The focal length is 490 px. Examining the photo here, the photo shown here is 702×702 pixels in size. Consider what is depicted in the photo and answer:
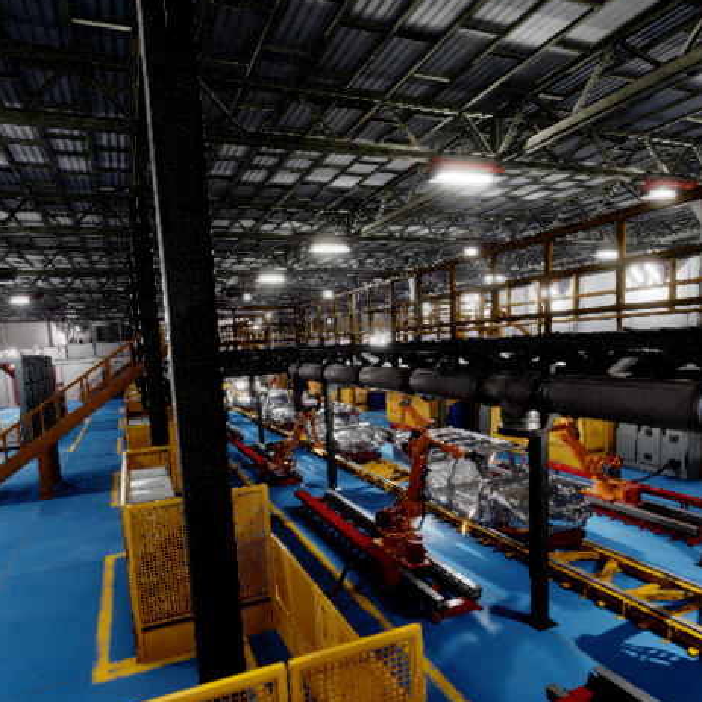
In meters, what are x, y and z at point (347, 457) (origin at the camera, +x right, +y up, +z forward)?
(-0.15, -3.66, 16.15)

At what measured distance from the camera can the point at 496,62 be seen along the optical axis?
980 centimetres

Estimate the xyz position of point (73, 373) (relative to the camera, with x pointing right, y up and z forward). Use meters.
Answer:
(-28.34, -2.44, 47.17)

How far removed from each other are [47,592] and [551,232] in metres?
10.1

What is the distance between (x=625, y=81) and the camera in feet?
36.1

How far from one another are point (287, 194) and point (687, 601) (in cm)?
1437

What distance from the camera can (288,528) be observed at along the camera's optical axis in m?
10.9

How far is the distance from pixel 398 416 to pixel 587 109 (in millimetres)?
17340

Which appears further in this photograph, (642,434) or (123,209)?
(123,209)

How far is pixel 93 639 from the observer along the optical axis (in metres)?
6.62

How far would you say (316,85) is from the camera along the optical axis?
9879 mm

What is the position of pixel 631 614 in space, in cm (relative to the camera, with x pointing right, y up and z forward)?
(415, -396, 720)

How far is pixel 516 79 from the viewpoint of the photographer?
10.5m

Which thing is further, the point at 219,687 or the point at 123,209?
the point at 123,209

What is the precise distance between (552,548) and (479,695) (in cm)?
396

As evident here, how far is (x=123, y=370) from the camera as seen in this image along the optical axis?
47008 millimetres

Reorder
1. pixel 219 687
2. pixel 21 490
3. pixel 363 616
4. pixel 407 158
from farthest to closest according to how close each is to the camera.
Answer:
1. pixel 21 490
2. pixel 407 158
3. pixel 363 616
4. pixel 219 687

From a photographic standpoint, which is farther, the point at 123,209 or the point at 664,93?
the point at 123,209

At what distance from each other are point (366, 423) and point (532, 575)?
10.8 metres

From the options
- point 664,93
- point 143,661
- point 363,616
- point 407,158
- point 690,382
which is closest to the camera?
point 690,382

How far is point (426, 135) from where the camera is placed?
1258cm

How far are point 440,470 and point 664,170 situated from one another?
32.7ft

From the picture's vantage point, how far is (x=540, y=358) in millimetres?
9451
